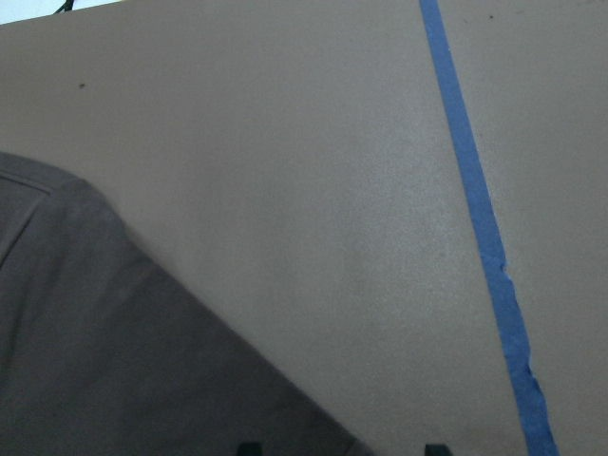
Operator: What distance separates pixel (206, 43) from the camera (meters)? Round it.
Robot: 0.28 meters.
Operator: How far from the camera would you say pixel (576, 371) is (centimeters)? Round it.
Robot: The depth is 16 centimeters.
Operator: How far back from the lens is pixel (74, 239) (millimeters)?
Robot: 222 millimeters or so.
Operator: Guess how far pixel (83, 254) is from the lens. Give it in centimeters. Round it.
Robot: Roughly 22 centimeters.
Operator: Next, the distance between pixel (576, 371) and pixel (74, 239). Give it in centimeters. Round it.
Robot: Straight line: 23 centimeters.
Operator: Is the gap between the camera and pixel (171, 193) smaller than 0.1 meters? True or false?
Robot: false
